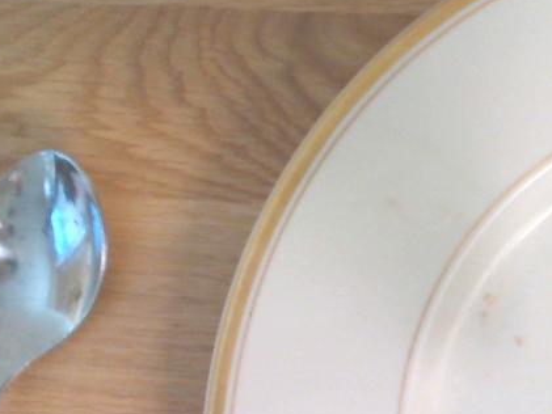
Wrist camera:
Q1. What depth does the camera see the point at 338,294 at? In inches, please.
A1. That's 7.5in.

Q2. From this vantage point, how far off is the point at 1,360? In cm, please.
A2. 20.1cm.

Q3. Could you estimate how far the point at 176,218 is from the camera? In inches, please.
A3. I'd say 8.3in.

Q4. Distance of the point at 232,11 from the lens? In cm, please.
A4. Close to 21.1cm.

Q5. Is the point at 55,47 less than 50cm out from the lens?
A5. Yes

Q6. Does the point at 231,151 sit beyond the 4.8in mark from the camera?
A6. Yes

